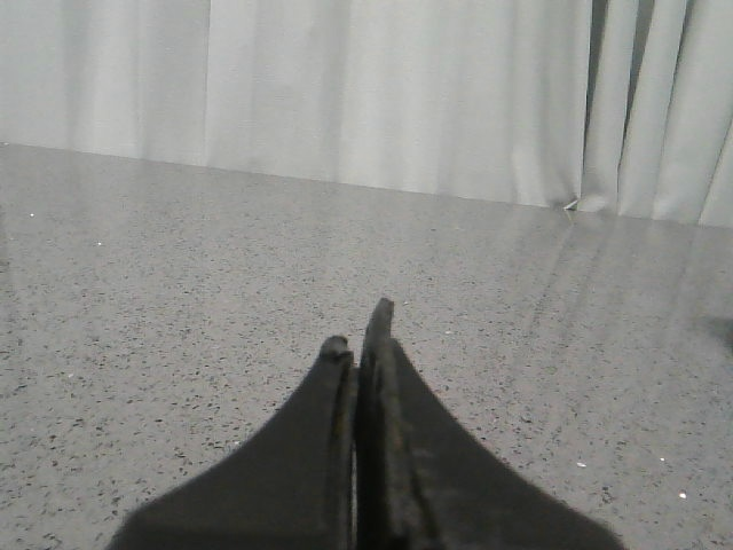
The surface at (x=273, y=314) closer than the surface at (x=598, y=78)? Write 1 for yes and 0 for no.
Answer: 1
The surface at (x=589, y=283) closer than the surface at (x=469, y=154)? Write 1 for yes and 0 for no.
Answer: 1
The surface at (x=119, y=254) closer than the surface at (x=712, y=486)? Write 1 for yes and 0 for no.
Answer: 0
